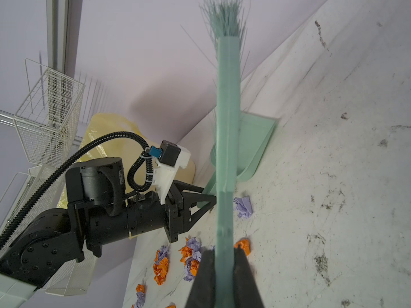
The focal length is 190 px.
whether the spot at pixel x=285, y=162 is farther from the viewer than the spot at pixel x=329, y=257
yes
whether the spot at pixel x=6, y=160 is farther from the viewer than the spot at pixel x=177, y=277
yes
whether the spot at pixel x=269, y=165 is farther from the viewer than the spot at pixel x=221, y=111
yes
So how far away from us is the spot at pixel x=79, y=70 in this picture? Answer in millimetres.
about 550 millimeters
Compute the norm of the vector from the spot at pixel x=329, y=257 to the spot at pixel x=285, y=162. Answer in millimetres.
about 128 millimeters
